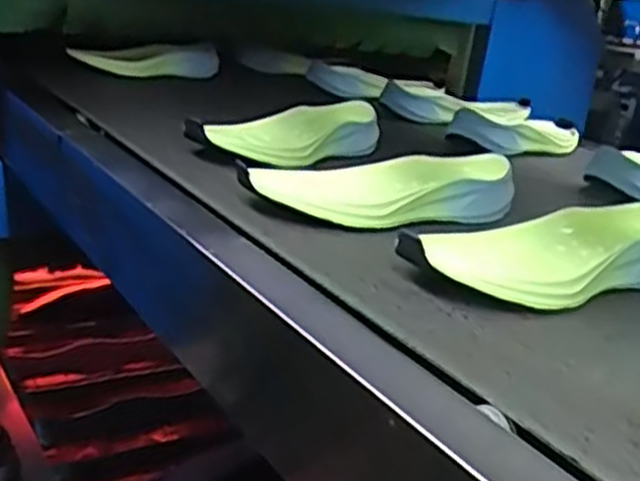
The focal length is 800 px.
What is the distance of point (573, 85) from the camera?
1.51m

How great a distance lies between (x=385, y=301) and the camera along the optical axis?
0.52 meters

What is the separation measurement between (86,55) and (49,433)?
1.875ft

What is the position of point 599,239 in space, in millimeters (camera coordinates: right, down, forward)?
(218, 0, 622)

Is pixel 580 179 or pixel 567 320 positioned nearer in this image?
pixel 567 320

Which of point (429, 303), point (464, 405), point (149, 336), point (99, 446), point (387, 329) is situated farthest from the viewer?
point (149, 336)

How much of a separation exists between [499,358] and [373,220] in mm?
224

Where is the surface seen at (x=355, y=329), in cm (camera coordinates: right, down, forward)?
(2.0, 5.1, 46.1)

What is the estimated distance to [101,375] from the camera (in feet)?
4.51

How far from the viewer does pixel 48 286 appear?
5.066ft

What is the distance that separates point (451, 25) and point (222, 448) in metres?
0.82

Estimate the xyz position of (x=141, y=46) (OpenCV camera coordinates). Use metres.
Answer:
(-0.263, -0.286, 1.191)

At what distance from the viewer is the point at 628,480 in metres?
0.36

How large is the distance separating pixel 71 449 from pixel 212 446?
274mm

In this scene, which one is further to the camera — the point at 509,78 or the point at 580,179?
the point at 509,78

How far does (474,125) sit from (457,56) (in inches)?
15.52

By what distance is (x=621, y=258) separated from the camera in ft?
1.91

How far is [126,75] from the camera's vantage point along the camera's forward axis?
48.46 inches

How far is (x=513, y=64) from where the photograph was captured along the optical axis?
143.4cm

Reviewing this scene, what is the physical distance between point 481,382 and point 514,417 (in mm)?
32

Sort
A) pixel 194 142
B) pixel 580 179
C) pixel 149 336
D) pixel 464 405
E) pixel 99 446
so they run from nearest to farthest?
pixel 464 405
pixel 194 142
pixel 580 179
pixel 99 446
pixel 149 336

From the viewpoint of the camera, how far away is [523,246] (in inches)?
23.38

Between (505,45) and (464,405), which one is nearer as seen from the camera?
(464,405)
